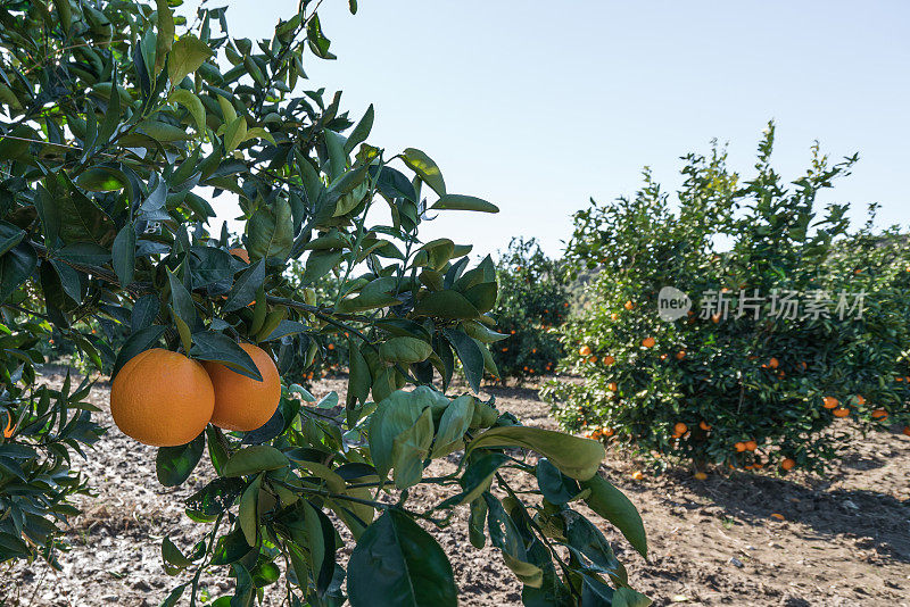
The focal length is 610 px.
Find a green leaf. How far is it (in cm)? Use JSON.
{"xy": [548, 447], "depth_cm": 42.7}
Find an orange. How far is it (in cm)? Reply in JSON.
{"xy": [162, 398], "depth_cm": 50.2}
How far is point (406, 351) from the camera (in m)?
0.549
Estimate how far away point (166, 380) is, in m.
0.504
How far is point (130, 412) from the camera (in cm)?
51.2
